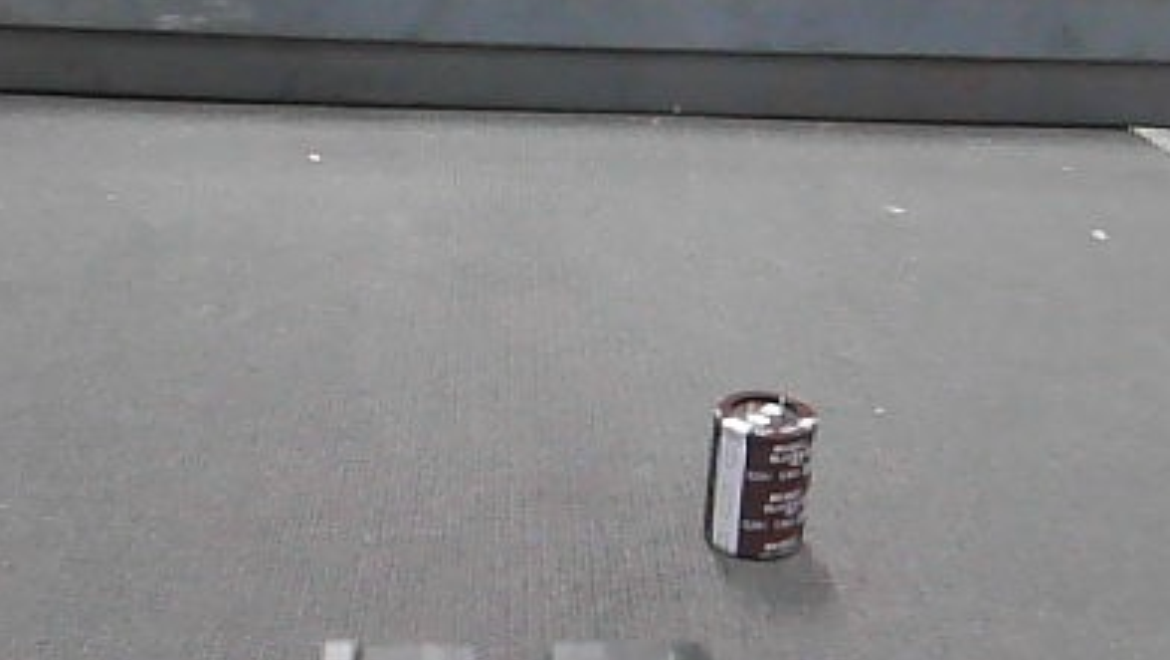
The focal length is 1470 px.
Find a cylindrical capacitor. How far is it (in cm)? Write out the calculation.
Pixel: (759, 473)
Endpoints: (750, 561), (767, 391)
Apparent size = sqrt((767 - 750)^2 + (561 - 391)^2) = 171 px
Physical size: about 5.1 cm
Distance from the camera = focal length * physical size / apparent size = 1470 * 5.1 / 171 = 43.8 cm
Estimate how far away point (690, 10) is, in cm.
87.5
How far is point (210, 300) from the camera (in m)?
0.608
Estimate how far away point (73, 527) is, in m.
0.442
